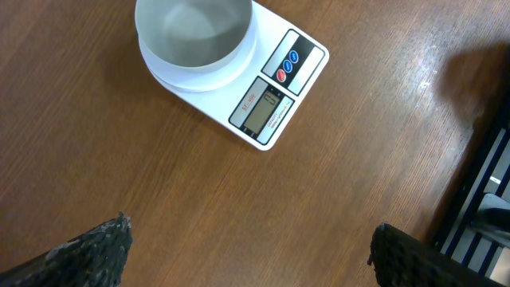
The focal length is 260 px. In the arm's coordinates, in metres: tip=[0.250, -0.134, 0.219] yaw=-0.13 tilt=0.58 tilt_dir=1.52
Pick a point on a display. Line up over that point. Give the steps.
Display: pixel (268, 103)
Where the gripper would land: (264, 193)
Gap right in the picture ≈ 0.005 m
Gap up in the picture ≈ 0.110 m
Picture right, in the arm's axes = (cos(yaw), sin(yaw)) = (cos(-0.13), sin(-0.13)) = (0.992, -0.130)
Picture up, in the arm's axes = (-sin(yaw), cos(yaw)) = (0.130, 0.992)
Move = gap right × picture right + gap up × picture up = 0.005 × (0.992, -0.130) + 0.110 × (0.130, 0.992) = (0.019, 0.108) m
New position = tip + move = (0.250, -0.134) + (0.019, 0.108) = (0.269, -0.026) m
Distance to move = √(0.019² + 0.108²) = 0.110 m
Lined up before moving (within 0.02 m)? 0.110 ≥ 0.02, so no
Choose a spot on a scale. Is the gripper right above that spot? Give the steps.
Scale: pixel (249, 95)
Where the gripper would land: (264, 193)
Gap right in the picture ≈ -0.018 m
Gap up in the picture ≈ 0.118 m
Picture right, in the arm's axes = (cos(yaw), sin(yaw)) = (cos(-0.13), sin(-0.13)) = (0.992, -0.130)
Picture up, in the arm's axes = (-sin(yaw), cos(yaw)) = (0.130, 0.992)
Move = gap right × picture right + gap up × picture up = -0.018 × (0.992, -0.130) + 0.118 × (0.130, 0.992) = (-0.003, 0.119) m
New position = tip + move = (0.250, -0.134) + (-0.003, 0.119) = (0.247, -0.015) m
Distance to move = √((-0.003)² + 0.119²) = 0.119 m
Lined up (within 0.02 m)? 0.119 ≥ 0.02, so no
